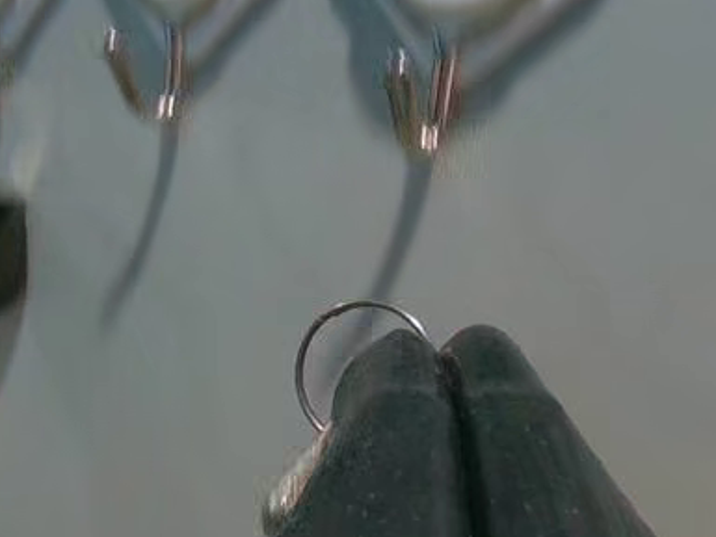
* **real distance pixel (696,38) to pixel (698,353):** 0.050 meters
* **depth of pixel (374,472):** 0.064 meters
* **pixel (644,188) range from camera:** 0.124 meters
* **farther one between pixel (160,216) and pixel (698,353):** pixel (160,216)
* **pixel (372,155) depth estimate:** 0.149 meters
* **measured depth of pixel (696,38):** 0.118 meters
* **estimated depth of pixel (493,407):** 0.074 meters
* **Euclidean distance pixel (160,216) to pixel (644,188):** 0.108 meters
